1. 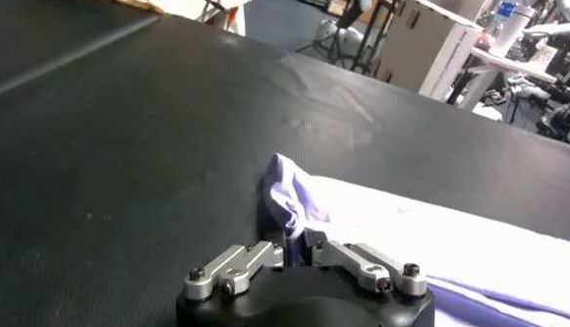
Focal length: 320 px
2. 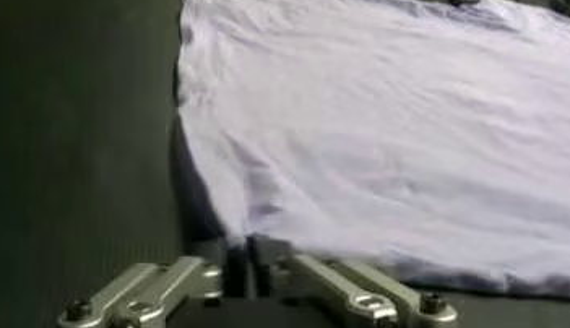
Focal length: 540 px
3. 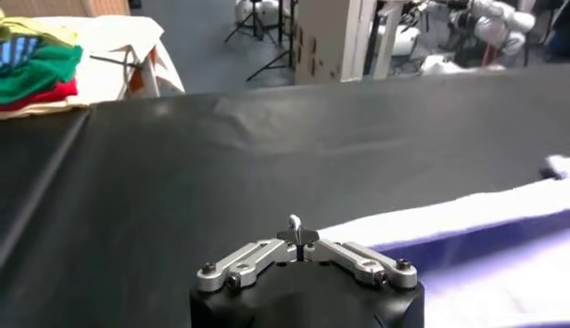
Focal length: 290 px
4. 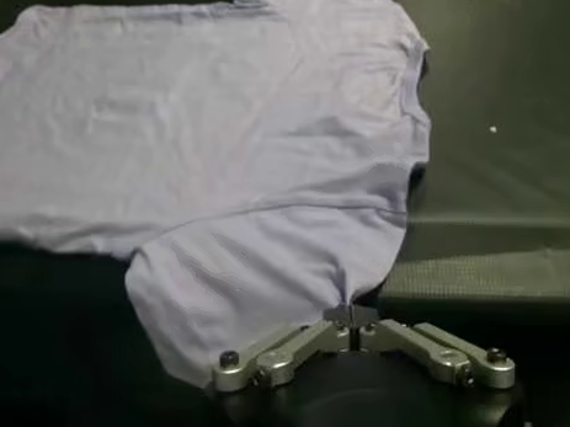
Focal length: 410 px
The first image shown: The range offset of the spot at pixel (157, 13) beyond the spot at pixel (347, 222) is 269 mm.
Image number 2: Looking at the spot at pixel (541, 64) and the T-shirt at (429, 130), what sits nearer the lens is the T-shirt at (429, 130).
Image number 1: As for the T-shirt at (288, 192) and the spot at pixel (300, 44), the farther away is the spot at pixel (300, 44).
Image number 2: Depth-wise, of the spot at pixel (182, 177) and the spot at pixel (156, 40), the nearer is the spot at pixel (182, 177).
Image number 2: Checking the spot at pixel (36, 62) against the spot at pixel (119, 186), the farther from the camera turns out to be the spot at pixel (36, 62).
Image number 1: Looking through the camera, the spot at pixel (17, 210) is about 189 mm away.
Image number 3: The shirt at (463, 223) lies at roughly 310 mm from the camera.
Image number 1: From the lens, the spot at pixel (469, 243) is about 281 mm away.
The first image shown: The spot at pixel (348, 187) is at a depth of 291 mm.
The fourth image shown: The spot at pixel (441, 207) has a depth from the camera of 302 mm.
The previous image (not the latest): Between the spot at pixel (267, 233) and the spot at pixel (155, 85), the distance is 922 mm.
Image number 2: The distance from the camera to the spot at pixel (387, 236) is 285 mm.
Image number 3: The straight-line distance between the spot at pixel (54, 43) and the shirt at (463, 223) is 741 mm.
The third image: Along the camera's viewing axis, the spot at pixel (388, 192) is 364 mm out.
